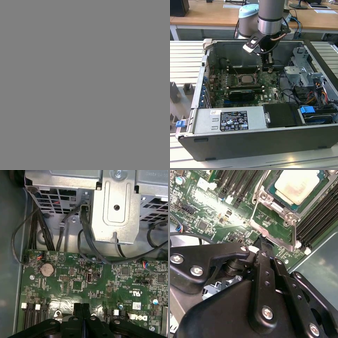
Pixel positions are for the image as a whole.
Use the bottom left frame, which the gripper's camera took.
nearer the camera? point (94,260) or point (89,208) point (89,208)
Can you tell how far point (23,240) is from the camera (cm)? 20.9 centimetres
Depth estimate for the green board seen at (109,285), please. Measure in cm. 22.2 centimetres
